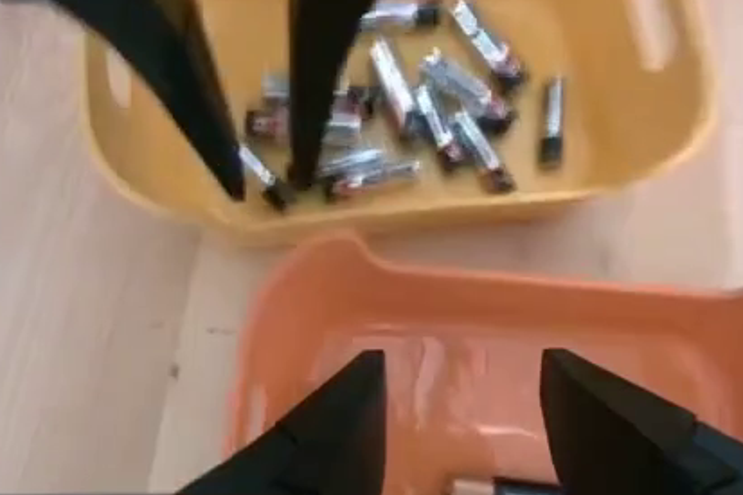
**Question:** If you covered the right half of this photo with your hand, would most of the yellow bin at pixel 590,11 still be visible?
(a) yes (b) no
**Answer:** (b) no

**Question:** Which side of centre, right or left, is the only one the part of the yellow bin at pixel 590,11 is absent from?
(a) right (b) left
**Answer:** (b) left

